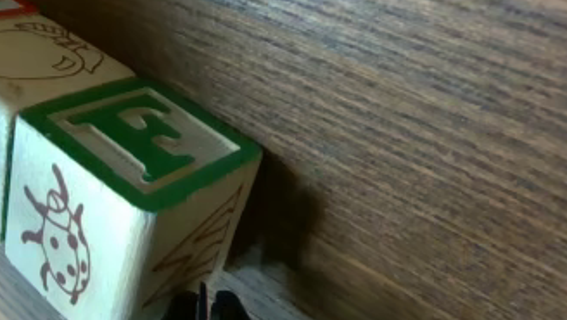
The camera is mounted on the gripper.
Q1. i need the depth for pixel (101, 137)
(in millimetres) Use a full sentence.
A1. In this image, the depth of pixel (101, 137) is roughly 83 millimetres.

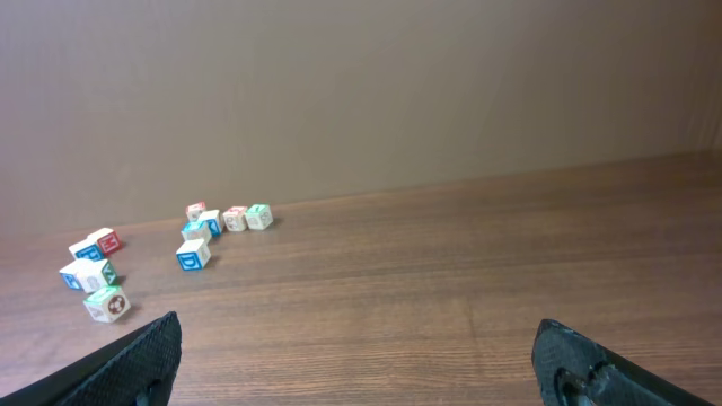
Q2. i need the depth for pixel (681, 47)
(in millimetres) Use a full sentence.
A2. In this image, the depth of pixel (681, 47) is roughly 532 millimetres.

